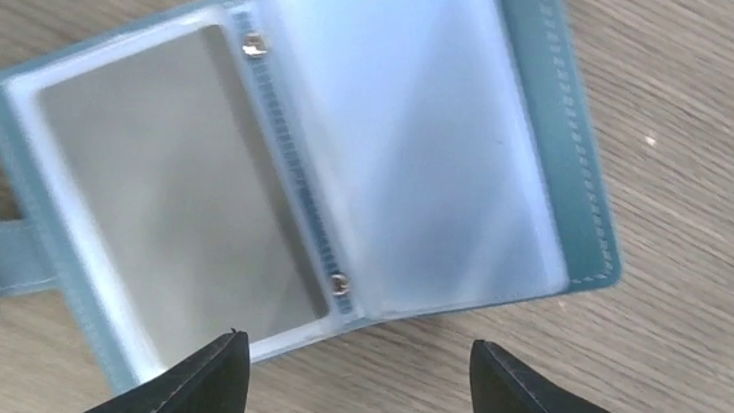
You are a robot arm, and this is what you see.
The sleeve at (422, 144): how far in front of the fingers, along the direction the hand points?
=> 38 mm from the fingertips.
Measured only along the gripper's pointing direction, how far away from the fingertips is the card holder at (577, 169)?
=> It's 28 mm.
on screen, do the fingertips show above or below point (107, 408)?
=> The fingertips appear above point (107, 408) in the picture.
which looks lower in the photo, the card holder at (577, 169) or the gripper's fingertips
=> In the photo, the gripper's fingertips appear lower than the card holder at (577, 169).
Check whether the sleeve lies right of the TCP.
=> Yep.
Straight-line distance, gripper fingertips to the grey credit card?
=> Something like 71 mm.
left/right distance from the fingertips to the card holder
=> Approximately 55 mm right.
